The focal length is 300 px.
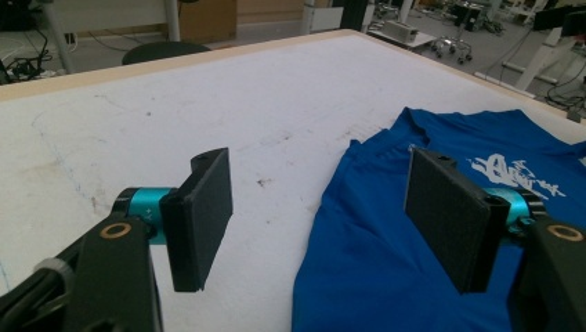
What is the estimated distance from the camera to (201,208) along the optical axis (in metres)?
0.077

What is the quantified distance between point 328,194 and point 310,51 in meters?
0.371

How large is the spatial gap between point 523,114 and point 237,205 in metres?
0.455

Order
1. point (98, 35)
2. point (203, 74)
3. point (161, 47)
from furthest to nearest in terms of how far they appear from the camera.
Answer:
point (98, 35) → point (161, 47) → point (203, 74)

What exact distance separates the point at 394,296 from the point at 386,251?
0.103 ft

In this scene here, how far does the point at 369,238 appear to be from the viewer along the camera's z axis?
0.725 ft

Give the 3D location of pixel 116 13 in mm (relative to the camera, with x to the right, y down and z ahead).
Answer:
(-934, -810, 1575)

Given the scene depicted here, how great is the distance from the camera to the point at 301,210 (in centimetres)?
24.6

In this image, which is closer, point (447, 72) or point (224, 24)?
point (447, 72)

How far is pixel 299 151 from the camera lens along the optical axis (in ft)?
1.007

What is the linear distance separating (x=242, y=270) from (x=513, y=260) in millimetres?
207

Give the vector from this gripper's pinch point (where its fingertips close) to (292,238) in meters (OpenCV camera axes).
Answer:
(-0.011, 0.052, 0.112)

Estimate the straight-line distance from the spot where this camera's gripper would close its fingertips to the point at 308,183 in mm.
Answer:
161

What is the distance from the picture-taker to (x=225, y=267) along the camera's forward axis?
7.79 inches

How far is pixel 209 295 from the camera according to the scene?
182 mm

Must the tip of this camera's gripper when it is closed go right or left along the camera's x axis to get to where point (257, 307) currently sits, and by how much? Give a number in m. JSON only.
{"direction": "left", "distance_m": 0.031}

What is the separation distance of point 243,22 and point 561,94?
9.129ft

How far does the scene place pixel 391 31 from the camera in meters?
2.807

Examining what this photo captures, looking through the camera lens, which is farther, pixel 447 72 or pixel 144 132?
pixel 447 72

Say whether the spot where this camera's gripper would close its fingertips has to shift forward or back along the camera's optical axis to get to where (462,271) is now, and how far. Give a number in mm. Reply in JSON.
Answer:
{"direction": "back", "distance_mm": 35}

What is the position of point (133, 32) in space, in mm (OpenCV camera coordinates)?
(-1126, -941, 2098)

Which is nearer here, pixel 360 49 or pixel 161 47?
pixel 360 49

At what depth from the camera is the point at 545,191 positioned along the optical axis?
31.2 centimetres

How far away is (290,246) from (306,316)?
0.174 feet

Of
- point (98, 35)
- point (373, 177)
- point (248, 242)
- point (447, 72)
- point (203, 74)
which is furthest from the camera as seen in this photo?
point (98, 35)

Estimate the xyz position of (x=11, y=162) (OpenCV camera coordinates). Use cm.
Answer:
(-22.7, -0.3, 24.1)

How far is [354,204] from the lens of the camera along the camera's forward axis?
24.7cm
